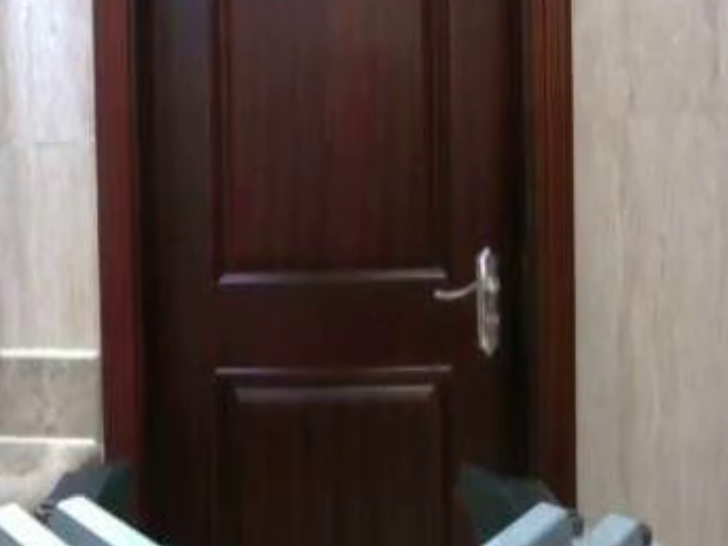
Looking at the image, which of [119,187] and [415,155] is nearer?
[119,187]

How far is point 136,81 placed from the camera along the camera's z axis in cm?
117.8

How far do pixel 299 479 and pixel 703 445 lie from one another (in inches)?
27.17

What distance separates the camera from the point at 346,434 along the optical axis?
4.347 feet

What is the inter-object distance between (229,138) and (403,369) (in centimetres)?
46.1

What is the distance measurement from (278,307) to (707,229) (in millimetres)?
736

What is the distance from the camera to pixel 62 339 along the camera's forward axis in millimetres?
1191

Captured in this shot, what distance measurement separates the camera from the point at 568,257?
120.8 cm

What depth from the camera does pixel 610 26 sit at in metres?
1.226

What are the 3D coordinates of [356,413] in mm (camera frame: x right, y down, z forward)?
(-19, 197, 1323)

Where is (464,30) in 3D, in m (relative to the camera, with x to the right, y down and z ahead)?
(0.178, -0.334, 1.301)

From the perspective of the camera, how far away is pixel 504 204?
51.63 inches

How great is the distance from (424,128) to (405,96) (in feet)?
0.185

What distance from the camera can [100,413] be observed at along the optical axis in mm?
1185

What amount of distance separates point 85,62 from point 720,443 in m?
1.193

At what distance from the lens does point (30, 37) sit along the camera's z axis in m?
1.183

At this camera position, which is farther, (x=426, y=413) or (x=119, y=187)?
(x=426, y=413)

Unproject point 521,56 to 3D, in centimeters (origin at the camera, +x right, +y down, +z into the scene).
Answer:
(26.7, -28.4, 124.9)

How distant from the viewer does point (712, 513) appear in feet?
4.103

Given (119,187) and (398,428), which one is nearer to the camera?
(119,187)

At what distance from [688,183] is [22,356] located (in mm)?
1168
